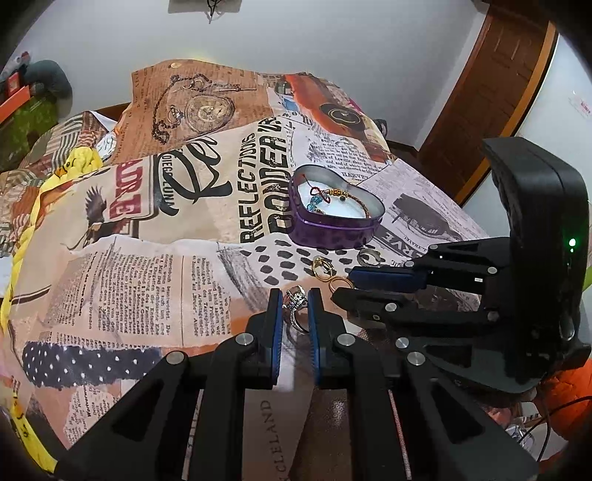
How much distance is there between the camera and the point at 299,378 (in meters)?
0.116

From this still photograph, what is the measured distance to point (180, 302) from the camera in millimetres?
142

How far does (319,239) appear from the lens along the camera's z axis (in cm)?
19.4

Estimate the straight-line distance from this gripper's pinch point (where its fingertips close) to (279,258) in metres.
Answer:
0.053

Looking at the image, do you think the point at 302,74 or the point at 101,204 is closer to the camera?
the point at 101,204

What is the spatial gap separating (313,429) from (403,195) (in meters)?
0.319

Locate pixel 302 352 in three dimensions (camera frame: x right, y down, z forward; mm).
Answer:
(4, 70, 128)

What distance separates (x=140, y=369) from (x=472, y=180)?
1.454 m

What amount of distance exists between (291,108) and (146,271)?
58.0 cm

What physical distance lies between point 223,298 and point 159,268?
58mm

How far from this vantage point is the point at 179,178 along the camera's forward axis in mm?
242

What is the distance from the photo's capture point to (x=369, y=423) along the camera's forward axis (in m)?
0.042

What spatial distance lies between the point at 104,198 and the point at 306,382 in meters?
0.273

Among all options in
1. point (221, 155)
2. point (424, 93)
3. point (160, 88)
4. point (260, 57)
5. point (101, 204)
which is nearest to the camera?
point (101, 204)

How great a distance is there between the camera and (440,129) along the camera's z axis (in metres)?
1.675

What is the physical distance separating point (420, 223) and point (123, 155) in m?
0.610

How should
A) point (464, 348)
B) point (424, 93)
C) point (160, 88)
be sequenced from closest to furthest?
1. point (464, 348)
2. point (160, 88)
3. point (424, 93)

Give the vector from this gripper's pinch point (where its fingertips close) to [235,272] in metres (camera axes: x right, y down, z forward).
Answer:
(-0.046, -0.009, 0.037)

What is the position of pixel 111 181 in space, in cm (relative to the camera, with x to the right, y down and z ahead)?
(-22.5, -6.9, 20.3)

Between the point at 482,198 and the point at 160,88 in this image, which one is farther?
the point at 482,198

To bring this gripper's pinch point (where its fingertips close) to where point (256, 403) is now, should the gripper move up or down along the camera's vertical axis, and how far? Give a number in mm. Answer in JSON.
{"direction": "down", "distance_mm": 59}

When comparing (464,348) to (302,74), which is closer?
(464,348)

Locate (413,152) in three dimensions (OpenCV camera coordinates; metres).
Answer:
(1.231, -0.907, 2.046)

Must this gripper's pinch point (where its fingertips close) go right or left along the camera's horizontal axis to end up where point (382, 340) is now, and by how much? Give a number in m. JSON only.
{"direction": "right", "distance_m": 0.058}

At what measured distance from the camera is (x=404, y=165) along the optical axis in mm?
400

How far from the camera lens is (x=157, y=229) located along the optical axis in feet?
0.617

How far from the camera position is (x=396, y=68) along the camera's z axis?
4.224ft
